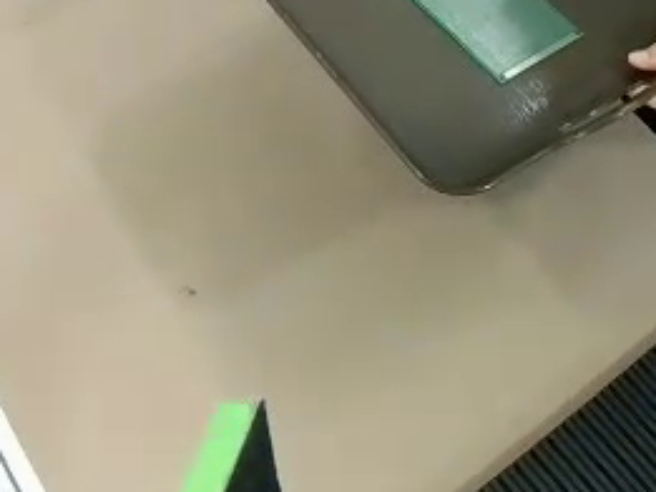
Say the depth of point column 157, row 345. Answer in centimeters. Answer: Maybe 71.3 cm.
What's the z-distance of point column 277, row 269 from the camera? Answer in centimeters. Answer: Around 73.2 cm.
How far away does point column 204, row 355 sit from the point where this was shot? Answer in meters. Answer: 0.707 m, roughly.
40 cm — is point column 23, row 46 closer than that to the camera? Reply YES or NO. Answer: NO
